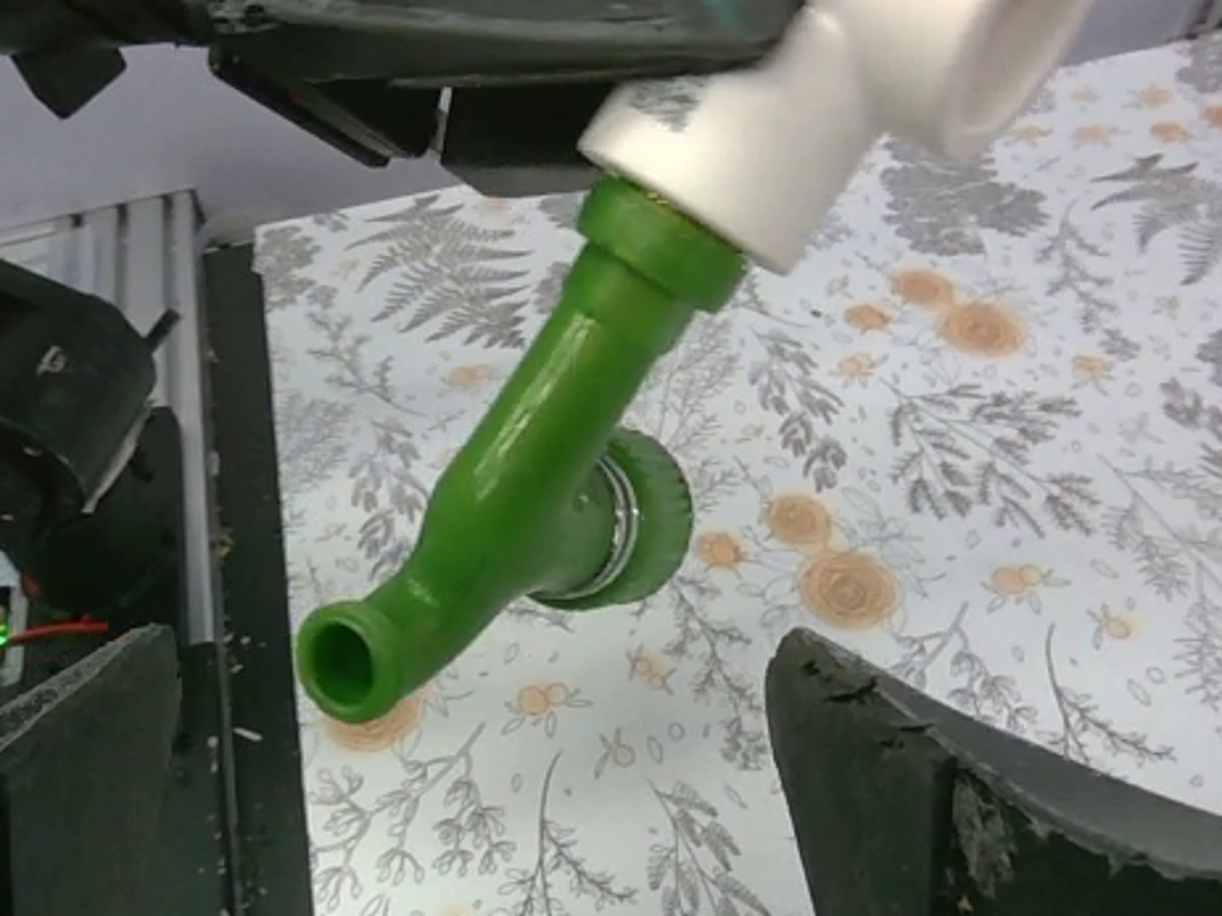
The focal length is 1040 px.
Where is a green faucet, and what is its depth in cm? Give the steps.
Position in the image: (560, 510)
Opposite edges: (439, 671), (725, 243)
Apparent size = sqrt((725 - 439)**2 + (671 - 243)**2) = 515 px
Real size ~ 8.1 cm
Distance from the camera = focal length * real size / apparent size = 1040 * 8.1 / 515 = 16.4 cm
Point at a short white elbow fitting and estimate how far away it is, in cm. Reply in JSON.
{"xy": [938, 22], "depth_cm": 12.4}
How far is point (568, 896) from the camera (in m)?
0.361
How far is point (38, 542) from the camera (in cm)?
39.0
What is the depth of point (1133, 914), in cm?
6.8
